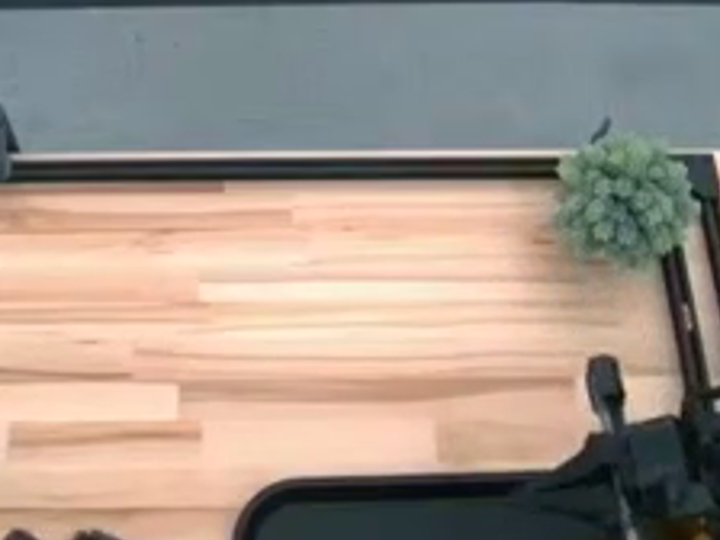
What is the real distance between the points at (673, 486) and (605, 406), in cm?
11.1
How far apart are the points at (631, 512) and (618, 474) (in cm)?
2.9
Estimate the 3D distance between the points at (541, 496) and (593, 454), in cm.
4.9
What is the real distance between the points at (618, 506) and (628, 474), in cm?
2.4
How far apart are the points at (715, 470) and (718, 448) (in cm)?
1.7
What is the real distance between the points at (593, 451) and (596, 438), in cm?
1.3
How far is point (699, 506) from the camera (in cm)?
66.5
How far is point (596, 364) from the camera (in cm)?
75.2
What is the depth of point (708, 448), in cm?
71.8
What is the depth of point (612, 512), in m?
0.730
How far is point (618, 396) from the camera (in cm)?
74.6
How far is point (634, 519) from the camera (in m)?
0.723
